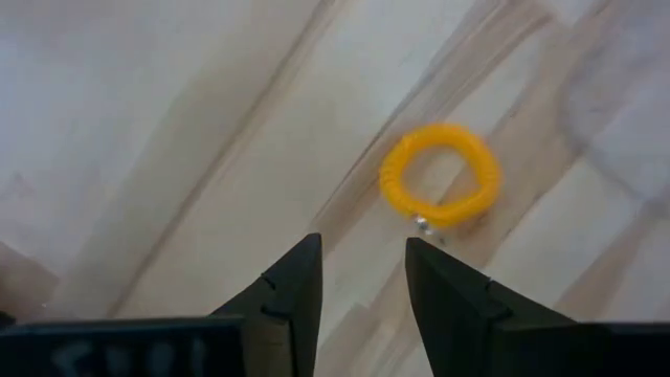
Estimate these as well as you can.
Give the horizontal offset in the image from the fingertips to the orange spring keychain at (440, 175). right by 40mm
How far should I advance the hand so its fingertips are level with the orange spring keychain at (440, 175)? 63mm
